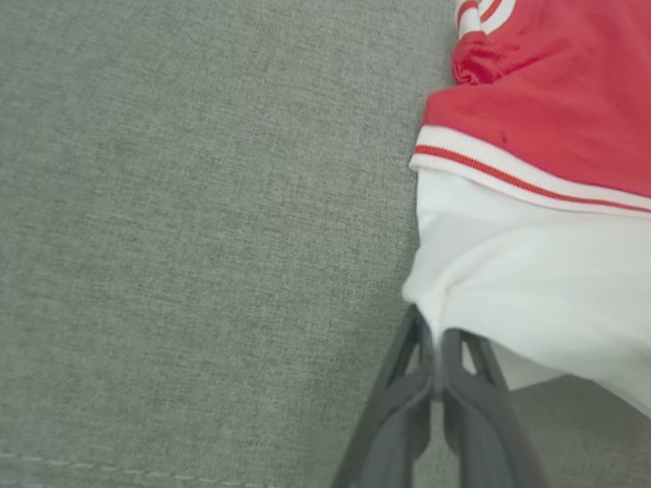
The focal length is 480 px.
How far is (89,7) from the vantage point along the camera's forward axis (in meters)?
0.201

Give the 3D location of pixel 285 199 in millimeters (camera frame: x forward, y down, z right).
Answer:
(172, -15, -13)

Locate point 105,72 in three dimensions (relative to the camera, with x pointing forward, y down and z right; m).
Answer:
(0.187, -0.058, -0.073)

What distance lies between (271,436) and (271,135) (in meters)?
0.104

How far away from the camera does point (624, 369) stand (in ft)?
0.481

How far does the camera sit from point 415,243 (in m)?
0.169

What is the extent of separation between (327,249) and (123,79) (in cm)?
9.2

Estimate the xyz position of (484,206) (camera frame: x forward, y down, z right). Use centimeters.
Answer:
(17.6, -1.5, 6.0)

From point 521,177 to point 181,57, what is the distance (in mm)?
135

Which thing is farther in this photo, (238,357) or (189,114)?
(189,114)

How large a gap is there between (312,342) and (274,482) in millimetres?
43

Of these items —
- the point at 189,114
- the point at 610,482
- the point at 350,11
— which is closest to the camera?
the point at 610,482

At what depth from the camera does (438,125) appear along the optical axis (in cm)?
19.0

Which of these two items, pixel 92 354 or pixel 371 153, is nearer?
pixel 92 354

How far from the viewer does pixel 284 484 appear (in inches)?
5.45

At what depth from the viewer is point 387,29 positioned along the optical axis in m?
0.218

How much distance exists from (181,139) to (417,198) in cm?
8.3

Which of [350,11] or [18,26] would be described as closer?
[18,26]

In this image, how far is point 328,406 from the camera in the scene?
148mm

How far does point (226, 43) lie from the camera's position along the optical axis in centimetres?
20.0

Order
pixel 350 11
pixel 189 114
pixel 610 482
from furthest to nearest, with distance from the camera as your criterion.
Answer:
pixel 350 11 > pixel 189 114 > pixel 610 482

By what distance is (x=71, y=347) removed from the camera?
0.489 feet
